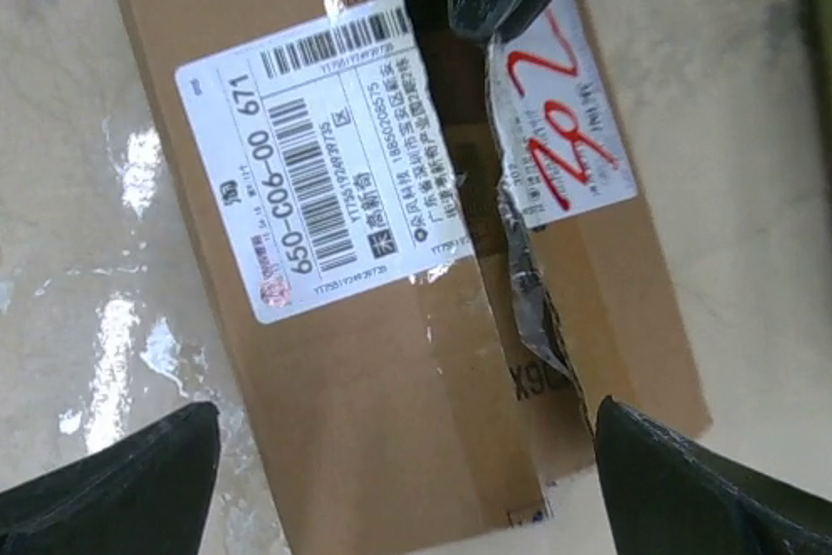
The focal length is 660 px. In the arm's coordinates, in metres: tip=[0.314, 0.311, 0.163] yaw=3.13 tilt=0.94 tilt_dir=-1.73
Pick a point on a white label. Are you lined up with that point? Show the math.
White label: pixel (314, 118)
Spot straight below the gripper: (382, 408)
Gap right in the picture ≈ -0.019 m
Gap up in the picture ≈ 0.080 m
Picture right, in the arm's axes = (cos(yaw), sin(yaw)) = (cos(3.13), sin(3.13)) = (-1.000, 0.012)
Picture up, in the arm's axes = (-sin(yaw), cos(yaw)) = (-0.012, -1.000)
Move = gap right × picture right + gap up × picture up = -0.019 × (-1.000, 0.012) + 0.080 × (-0.012, -1.000) = (0.018, -0.080) m
Goal = tip + move = (0.314, 0.311) + (0.018, -0.080) = (0.332, 0.231) m
Length of the move = √(0.018² + (-0.080)²) = 0.082 m
Lined up (within 0.02 m)? 0.082 ≥ 0.02, so no
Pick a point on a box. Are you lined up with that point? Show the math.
Box: pixel (354, 309)
Spot straight below the gripper: (382, 408)
Gap right in the picture ≈ -0.007 m
Gap up in the picture ≈ 0.027 m
Picture right, in the arm's axes = (cos(yaw), sin(yaw)) = (cos(3.13), sin(3.13)) = (-1.000, 0.012)
Picture up, in the arm's axes = (-sin(yaw), cos(yaw)) = (-0.012, -1.000)
Move = gap right × picture right + gap up × picture up = -0.007 × (-1.000, 0.012) + 0.027 × (-0.012, -1.000) = (0.007, -0.027) m
Goal = tip + move = (0.314, 0.311) + (0.007, -0.027) = (0.321, 0.284) m
Length of the move = √(0.007² + (-0.027)²) = 0.028 m
Lined up (within 0.02 m)? 0.028 ≥ 0.02, so no
